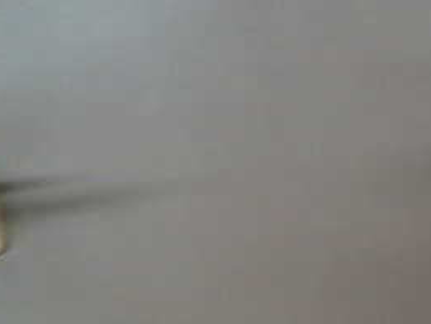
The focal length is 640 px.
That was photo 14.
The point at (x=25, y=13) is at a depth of 23 inches.
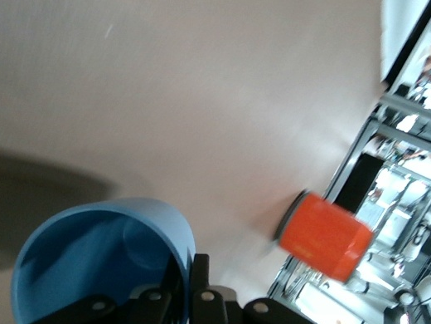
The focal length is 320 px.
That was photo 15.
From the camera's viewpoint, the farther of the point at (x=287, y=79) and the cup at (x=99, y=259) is the point at (x=287, y=79).
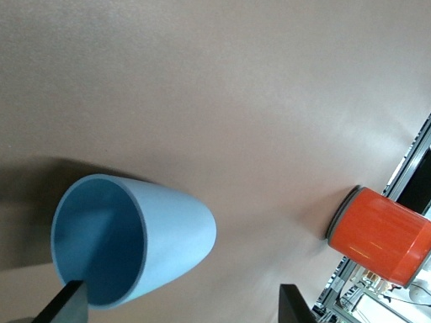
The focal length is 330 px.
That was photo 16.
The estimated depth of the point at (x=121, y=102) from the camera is 8 inches.
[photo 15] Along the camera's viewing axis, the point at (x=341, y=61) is 23 inches out.
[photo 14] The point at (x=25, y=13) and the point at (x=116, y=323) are 12 inches apart.
